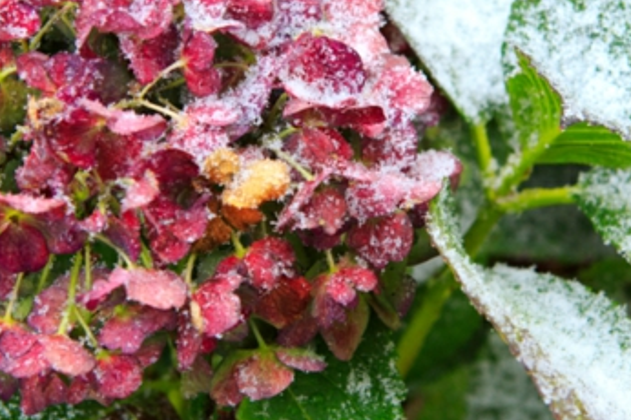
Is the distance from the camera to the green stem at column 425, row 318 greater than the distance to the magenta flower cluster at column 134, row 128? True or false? true
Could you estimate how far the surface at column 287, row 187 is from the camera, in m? 0.363 m
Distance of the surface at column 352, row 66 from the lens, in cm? 37.2 cm
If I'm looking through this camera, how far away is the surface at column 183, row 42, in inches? 14.5 in
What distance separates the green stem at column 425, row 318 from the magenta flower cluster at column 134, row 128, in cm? 13.7 cm
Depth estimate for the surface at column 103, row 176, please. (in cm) 35.9 cm
